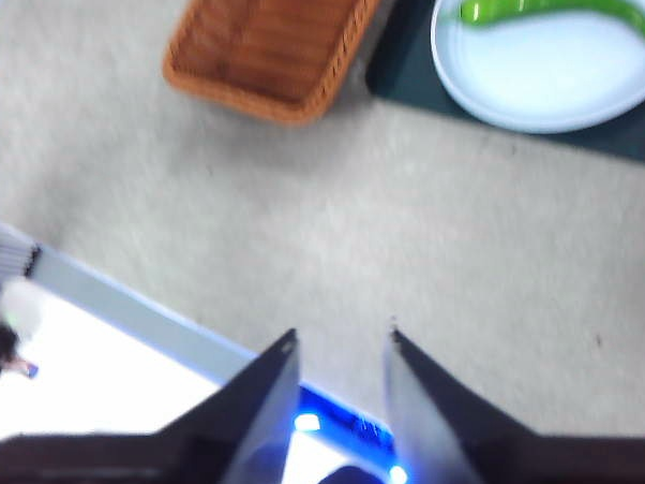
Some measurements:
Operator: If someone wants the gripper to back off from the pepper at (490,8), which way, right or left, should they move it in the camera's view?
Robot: left
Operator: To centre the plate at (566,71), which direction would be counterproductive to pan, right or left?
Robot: left
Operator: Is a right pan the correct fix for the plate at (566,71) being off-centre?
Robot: yes
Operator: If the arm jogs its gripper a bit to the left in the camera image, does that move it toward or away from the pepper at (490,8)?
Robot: away from
